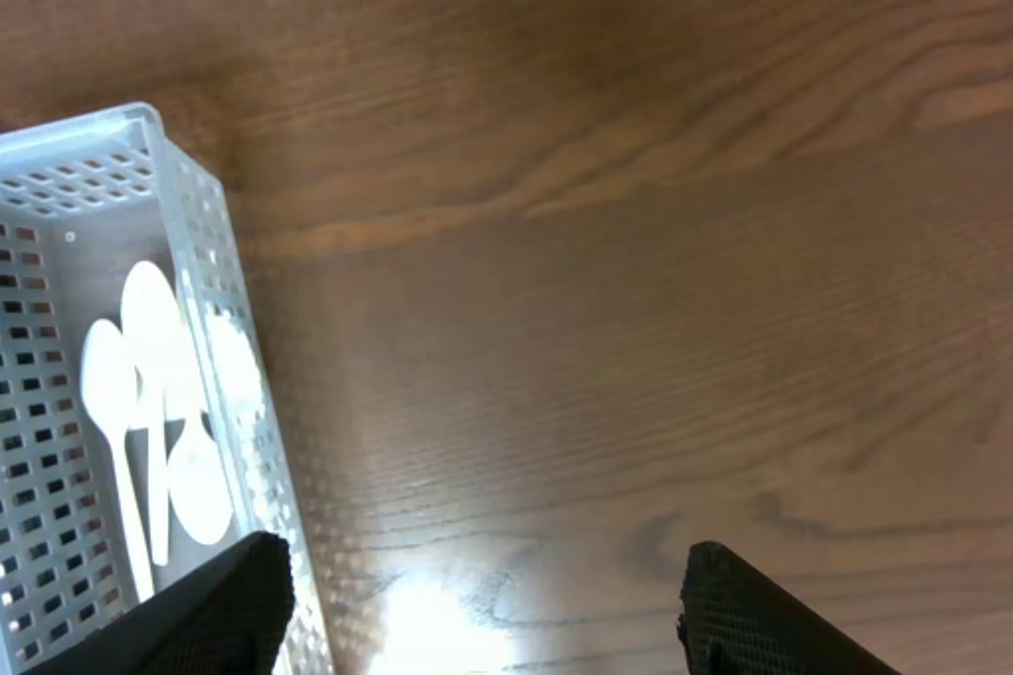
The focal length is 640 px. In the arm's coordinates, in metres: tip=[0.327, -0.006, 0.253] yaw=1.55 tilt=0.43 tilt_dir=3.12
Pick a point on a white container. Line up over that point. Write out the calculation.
White container: at (28, 210)
Spot straight below the gripper: (484, 418)
Error right in the image ~ -0.240 m
Error up in the image ~ 0.109 m
Image right, in the arm's axes = (cos(yaw), sin(yaw)) = (cos(1.55), sin(1.55)) = (0.021, 1.000)
Image up, in the arm's axes = (-sin(yaw), cos(yaw)) = (-1.000, 0.021)
Move = error right * image right + error up * image up = -0.240 * (0.021, 1.000) + 0.109 * (-1.000, 0.021) = (-0.114, -0.238) m
Goal = tip + move = (0.327, -0.006) + (-0.114, -0.238) = (0.213, -0.244) m
Length of the move = sqrt((-0.114)**2 + (-0.238)**2) = 0.264 m
Lined up before the move (within 0.02 m)? 0.264 >= 0.02, so no
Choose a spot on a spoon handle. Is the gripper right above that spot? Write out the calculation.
Spoon handle: at (129, 515)
Spot straight below the gripper: (484, 418)
Error right in the image ~ -0.199 m
Error up in the image ~ -0.056 m
Image right, in the arm's axes = (cos(yaw), sin(yaw)) = (cos(1.55), sin(1.55)) = (0.021, 1.000)
Image up, in the arm's axes = (-sin(yaw), cos(yaw)) = (-1.000, 0.021)
Move = error right * image right + error up * image up = -0.199 * (0.021, 1.000) + (-0.056) * (-1.000, 0.021) = (0.052, -0.200) m
Goal = tip + move = (0.327, -0.006) + (0.052, -0.200) = (0.379, -0.206) m
Length of the move = sqrt(0.052**2 + (-0.200)**2) = 0.207 m
Lined up (within 0.02 m)? 0.207 >= 0.02, so no
